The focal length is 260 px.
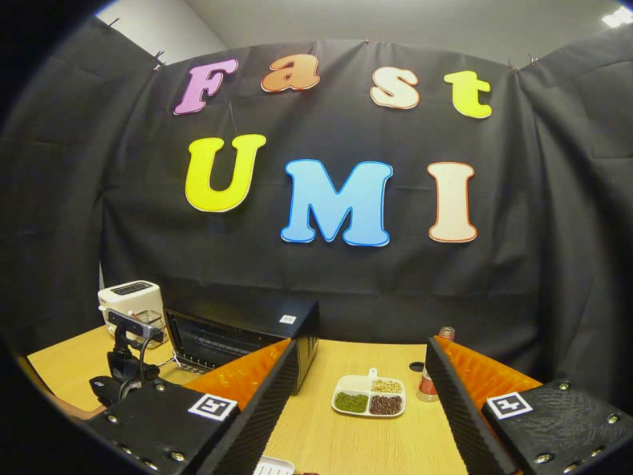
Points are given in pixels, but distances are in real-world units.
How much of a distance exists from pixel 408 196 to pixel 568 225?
1.849ft

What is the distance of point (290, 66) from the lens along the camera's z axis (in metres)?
0.824

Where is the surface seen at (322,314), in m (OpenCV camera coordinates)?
(0.014, 0.275, 0.779)

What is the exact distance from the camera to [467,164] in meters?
0.712

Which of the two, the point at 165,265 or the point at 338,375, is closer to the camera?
the point at 338,375

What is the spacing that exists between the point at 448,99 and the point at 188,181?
3.342ft

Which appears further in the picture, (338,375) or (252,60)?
(252,60)

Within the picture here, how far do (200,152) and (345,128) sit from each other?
1.757ft

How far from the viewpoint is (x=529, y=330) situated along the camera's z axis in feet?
1.963

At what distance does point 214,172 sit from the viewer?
33.39 inches

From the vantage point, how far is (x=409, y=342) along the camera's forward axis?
28.33 inches

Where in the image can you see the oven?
(245, 343)

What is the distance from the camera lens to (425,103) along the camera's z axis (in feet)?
2.437

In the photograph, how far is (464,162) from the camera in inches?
28.13

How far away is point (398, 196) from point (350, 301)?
395 millimetres

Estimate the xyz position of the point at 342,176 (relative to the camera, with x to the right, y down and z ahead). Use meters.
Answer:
(0.076, -0.216, 0.778)

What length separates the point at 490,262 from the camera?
68.4 cm
